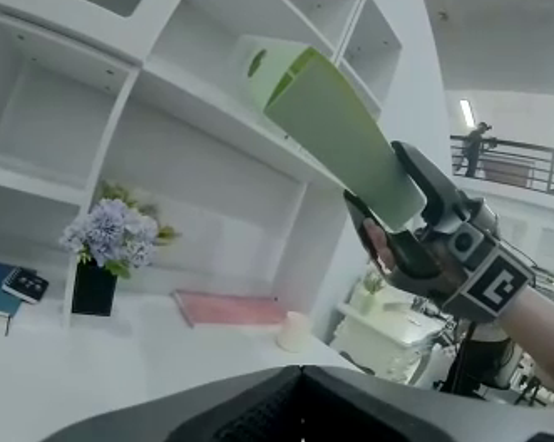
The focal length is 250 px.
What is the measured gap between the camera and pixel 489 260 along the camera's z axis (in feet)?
0.526

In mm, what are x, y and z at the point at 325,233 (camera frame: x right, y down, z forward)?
(168, 43, 867)

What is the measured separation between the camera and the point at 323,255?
84.8 centimetres

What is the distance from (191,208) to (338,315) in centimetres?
104.5

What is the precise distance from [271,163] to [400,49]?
0.662 m

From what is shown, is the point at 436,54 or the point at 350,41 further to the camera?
the point at 436,54

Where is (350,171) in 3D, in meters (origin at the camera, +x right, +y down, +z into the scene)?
(0.065, -0.045, 0.218)

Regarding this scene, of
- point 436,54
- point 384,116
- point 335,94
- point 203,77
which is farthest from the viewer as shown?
point 436,54

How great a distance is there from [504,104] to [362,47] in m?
5.048

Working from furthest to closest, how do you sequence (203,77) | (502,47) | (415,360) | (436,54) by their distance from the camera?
1. (502,47)
2. (436,54)
3. (415,360)
4. (203,77)

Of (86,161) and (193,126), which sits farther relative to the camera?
(193,126)

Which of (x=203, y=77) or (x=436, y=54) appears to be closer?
(x=203, y=77)

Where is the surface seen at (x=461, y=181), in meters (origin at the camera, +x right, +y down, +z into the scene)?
(3.113, -0.731, 3.672)

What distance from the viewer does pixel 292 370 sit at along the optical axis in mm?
95

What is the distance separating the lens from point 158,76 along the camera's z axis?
40.6 cm

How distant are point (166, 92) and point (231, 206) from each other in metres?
0.413

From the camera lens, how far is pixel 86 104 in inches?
19.98

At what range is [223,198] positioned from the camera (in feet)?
2.617

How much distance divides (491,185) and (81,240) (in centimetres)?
481.2

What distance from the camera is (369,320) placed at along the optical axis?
3.841ft

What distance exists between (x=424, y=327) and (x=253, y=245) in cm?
126.7

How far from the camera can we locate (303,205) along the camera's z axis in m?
0.973

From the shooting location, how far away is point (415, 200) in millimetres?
268
